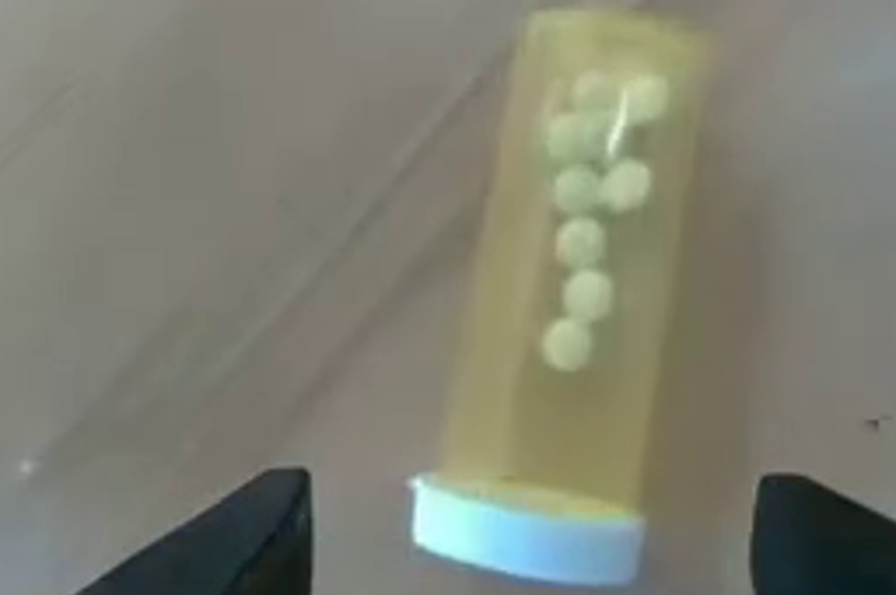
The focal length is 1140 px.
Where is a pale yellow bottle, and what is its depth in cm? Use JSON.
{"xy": [533, 491], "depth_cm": 14.8}
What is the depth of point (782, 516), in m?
0.099
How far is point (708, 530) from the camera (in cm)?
14.9
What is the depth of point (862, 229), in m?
0.146
